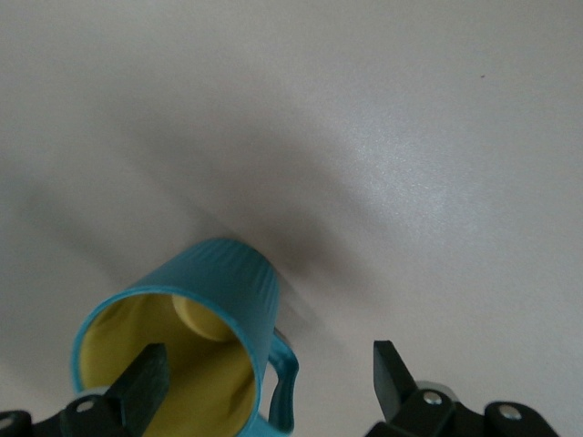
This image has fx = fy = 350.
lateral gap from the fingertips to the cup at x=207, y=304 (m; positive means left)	0.027
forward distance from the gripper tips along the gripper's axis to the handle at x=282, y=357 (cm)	7.8
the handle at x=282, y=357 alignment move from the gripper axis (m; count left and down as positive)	[-0.004, 0.046]
